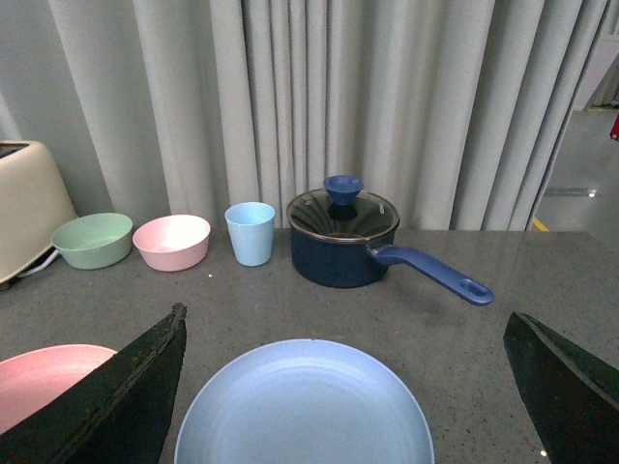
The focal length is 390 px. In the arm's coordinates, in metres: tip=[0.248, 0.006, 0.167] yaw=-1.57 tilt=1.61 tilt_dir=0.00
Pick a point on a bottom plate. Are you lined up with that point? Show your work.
Bottom plate: at (308, 401)
Spot straight below the gripper: below the picture
Offset right in the picture ≈ -0.017 m
Offset up in the picture ≈ 0.193 m
Picture right, in the arm's axes = (cos(yaw), sin(yaw)) = (cos(-1.57), sin(-1.57)) = (0.001, -1.000)
Picture up, in the arm's axes = (-sin(yaw), cos(yaw)) = (1.000, 0.001)
Move = offset right × picture right + offset up × picture up = -0.017 × (0.001, -1.000) + 0.193 × (1.000, 0.001) = (0.193, 0.017) m
New position = tip + move = (0.248, 0.006) + (0.193, 0.017) = (0.441, 0.023) m
Distance to move = √(0.193² + 0.017²) = 0.194 m
Lined up (within 0.02 m)? 0.194 ≥ 0.02, so no
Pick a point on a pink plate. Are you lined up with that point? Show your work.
Pink plate: at (35, 377)
Spot straight below the gripper: below the picture
Offset right in the picture ≈ -0.303 m
Offset up in the picture ≈ 0.207 m
Picture right, in the arm's axes = (cos(yaw), sin(yaw)) = (cos(-1.57), sin(-1.57)) = (0.001, -1.000)
Picture up, in the arm's axes = (-sin(yaw), cos(yaw)) = (1.000, 0.001)
Move = offset right × picture right + offset up × picture up = -0.303 × (0.001, -1.000) + 0.207 × (1.000, 0.001) = (0.207, 0.303) m
New position = tip + move = (0.248, 0.006) + (0.207, 0.303) = (0.455, 0.309) m
Distance to move = √(0.207² + 0.303²) = 0.367 m
Lined up (within 0.02 m)? 0.367 ≥ 0.02, so no
